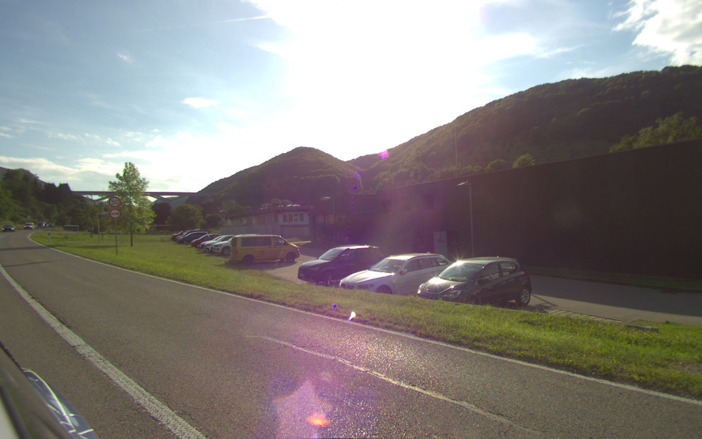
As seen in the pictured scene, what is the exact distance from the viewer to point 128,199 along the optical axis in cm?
3520

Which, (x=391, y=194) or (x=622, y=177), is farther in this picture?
(x=391, y=194)

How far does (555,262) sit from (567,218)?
240 centimetres

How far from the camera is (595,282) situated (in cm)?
1529

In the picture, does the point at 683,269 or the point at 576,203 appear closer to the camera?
the point at 683,269

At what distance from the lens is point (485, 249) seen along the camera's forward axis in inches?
933

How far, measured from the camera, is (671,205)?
51.0 feet

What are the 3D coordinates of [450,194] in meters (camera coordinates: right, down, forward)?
(7.49, -1.64, 25.92)

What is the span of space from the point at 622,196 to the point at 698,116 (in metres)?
42.6

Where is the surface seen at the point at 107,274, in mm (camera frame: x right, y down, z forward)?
(-7727, 1761, 11824)

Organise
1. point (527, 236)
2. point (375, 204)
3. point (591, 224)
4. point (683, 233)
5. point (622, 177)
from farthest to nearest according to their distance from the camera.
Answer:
point (375, 204) > point (527, 236) > point (591, 224) > point (622, 177) > point (683, 233)

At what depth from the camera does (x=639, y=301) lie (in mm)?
11588

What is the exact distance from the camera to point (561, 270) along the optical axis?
19.1m

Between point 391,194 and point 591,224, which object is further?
point 391,194

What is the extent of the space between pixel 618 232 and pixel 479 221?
779 centimetres

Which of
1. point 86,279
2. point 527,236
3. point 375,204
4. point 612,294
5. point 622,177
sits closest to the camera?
point 86,279

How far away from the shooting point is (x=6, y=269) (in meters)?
13.4

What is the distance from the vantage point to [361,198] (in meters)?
37.0

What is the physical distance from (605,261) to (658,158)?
199 inches

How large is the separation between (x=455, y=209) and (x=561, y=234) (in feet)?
23.9

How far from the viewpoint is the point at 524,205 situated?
21290 millimetres

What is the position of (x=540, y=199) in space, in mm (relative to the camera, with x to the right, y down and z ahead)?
(10904, -1045, 20418)

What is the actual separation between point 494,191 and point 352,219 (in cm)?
1473
